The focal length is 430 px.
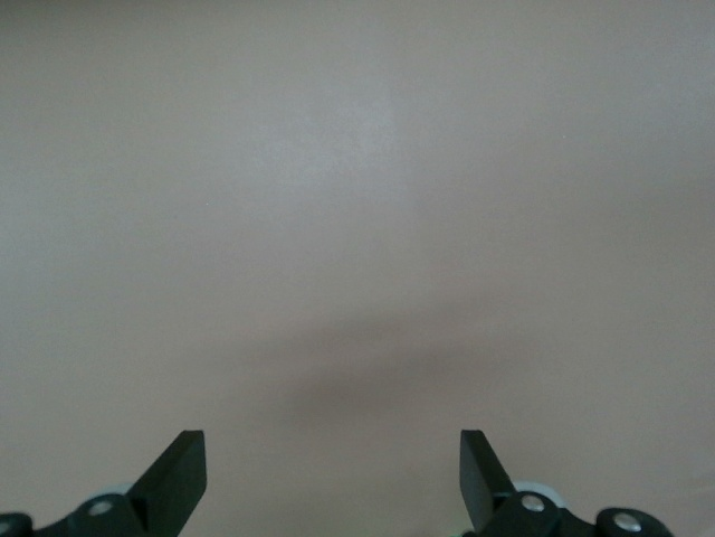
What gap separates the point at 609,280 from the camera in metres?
0.568

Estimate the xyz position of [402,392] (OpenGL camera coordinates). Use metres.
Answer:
(0.057, -0.163, -0.594)

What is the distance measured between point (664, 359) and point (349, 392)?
434 mm

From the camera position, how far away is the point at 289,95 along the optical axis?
0.535 metres

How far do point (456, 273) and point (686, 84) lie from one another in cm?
36.4

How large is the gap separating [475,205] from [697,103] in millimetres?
299

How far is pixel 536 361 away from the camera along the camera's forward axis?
23.07 inches

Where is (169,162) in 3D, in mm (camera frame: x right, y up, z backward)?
(-245, 141, -550)

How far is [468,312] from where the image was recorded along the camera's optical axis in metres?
0.576

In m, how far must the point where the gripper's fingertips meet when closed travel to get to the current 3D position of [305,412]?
0.459

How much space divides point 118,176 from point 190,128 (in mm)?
112

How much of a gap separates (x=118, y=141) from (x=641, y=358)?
749 millimetres

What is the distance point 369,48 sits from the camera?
1.702 ft

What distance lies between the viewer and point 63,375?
58.0 cm

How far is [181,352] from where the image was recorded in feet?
1.897

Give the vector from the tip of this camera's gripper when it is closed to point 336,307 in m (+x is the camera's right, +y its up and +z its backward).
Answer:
(-0.022, 0.017, -0.413)

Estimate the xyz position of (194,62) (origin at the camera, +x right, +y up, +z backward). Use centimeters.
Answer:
(-20.6, 26.2, -53.3)

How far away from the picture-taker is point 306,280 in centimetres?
57.1

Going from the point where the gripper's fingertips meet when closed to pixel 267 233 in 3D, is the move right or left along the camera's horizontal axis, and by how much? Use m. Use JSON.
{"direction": "left", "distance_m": 0.111}

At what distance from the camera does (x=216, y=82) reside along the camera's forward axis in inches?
21.12

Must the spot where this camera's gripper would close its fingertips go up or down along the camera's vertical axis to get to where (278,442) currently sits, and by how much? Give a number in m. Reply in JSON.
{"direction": "down", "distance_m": 0.175}

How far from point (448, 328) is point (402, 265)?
0.105 meters
